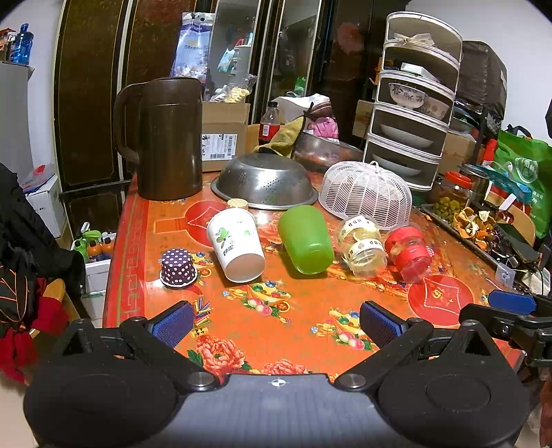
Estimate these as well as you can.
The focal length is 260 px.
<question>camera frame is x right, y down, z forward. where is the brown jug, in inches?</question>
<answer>-8.3, -8.0, 17.1</answer>
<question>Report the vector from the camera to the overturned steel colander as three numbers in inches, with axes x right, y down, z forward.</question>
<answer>-0.7, -4.9, 19.8</answer>
